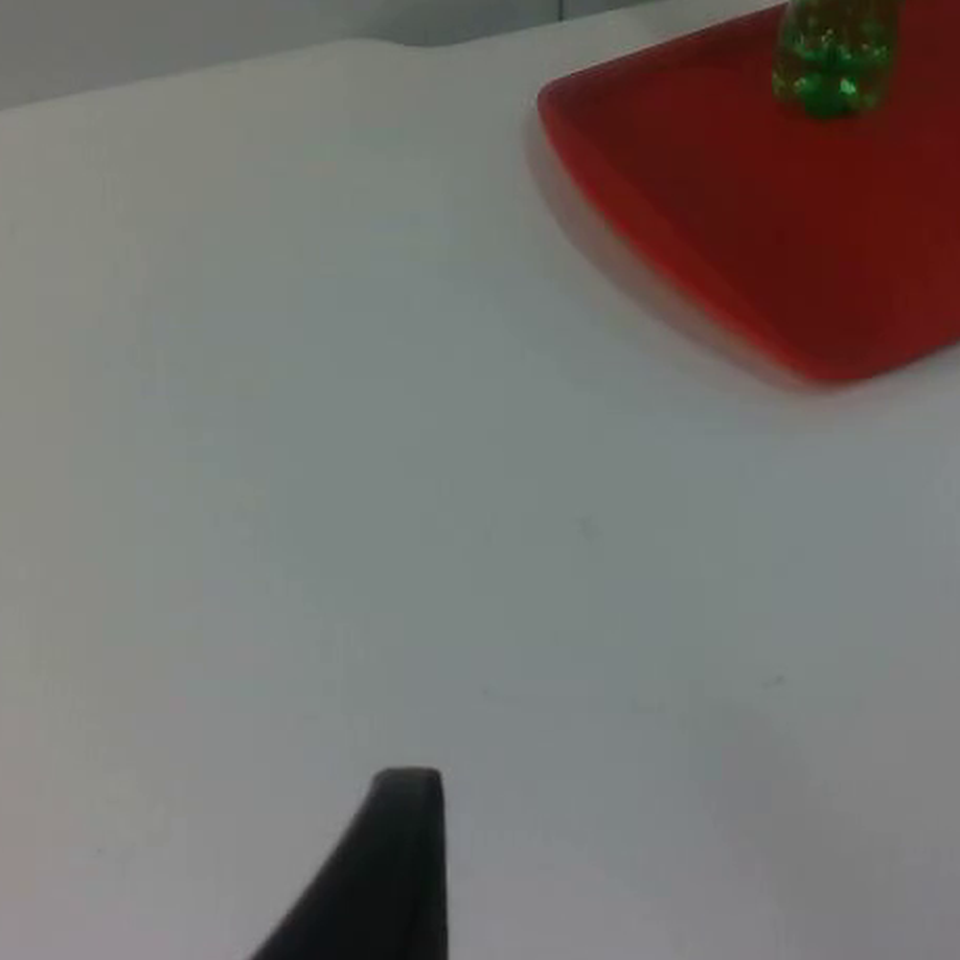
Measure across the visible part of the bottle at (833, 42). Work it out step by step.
Physical span ≈ 5.7 cm
Opposite edges: (780, 35), (894, 52)
Span in the image = √((894 - 780)² + (52 - 35)²) = 115 px
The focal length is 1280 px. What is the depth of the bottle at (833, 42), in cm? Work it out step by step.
Depth = focal length · physical span / span in the image = 1280 · 5.7 / 115 = 63.4 cm
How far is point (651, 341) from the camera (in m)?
0.573
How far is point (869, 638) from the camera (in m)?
0.467
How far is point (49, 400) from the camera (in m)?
0.560
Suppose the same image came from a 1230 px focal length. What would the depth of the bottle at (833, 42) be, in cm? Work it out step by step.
Depth = focal length · physical span / span in the image = 1230 · 5.7 / 115 = 61.0 cm
